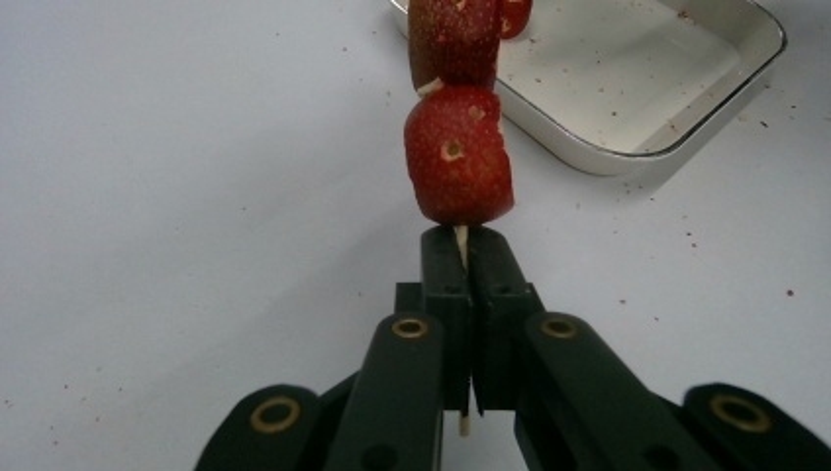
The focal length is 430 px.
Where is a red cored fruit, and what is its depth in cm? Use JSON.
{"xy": [453, 142], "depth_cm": 8.5}
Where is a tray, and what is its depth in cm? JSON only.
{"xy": [630, 73], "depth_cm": 19.7}
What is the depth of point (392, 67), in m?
0.189
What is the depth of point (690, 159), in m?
0.176
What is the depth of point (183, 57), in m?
0.182
